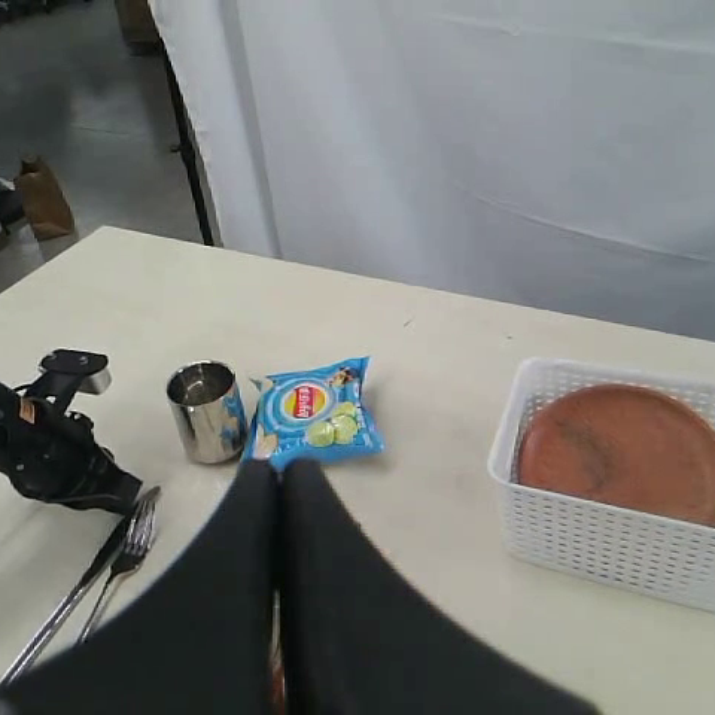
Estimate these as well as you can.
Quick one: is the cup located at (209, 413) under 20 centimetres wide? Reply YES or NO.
YES.

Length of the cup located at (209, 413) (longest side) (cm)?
10.0 centimetres.

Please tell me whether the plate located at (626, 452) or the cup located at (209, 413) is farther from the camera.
The cup.

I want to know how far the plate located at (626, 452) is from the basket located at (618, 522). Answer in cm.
9.6 centimetres.

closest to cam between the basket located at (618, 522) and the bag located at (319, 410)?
The basket.

